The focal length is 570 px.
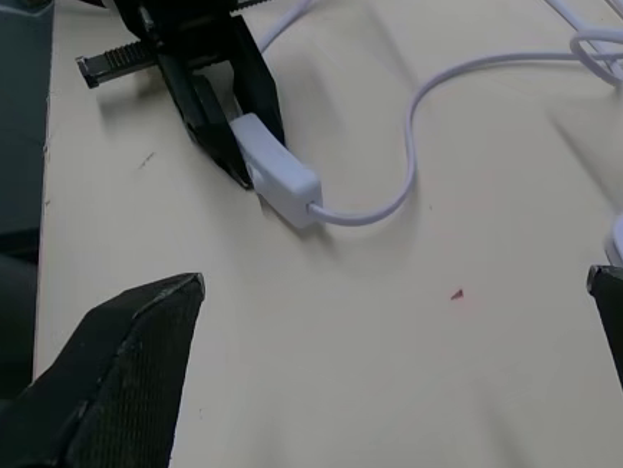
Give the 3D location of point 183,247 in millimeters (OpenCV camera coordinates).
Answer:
(-54, 6, 243)

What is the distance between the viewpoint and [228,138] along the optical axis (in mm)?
247

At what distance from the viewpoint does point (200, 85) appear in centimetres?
25.2

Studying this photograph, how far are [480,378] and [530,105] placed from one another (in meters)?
0.16

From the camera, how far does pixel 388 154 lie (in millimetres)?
279

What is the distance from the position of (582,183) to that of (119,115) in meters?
0.23

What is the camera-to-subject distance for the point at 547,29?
33.8cm

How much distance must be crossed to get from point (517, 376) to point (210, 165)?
0.536 ft

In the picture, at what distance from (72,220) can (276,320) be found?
0.10 m

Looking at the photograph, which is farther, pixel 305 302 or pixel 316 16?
pixel 316 16

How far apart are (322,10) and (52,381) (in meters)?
0.32

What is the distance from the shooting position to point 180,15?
0.25 m

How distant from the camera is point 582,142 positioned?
291 millimetres

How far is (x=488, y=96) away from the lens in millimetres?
305

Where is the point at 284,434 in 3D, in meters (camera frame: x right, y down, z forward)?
(-0.009, 0.071, 0.202)

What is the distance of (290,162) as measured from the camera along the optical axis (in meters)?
0.23

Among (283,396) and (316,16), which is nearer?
(283,396)

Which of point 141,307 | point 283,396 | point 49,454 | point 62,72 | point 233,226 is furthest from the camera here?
point 62,72

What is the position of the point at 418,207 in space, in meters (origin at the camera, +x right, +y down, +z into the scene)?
(0.050, -0.012, 0.262)

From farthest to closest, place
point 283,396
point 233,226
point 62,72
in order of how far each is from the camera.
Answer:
point 62,72, point 233,226, point 283,396

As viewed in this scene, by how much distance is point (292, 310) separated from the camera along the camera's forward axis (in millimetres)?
230

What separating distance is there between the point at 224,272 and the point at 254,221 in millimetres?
28

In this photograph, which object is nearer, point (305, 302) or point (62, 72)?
point (305, 302)
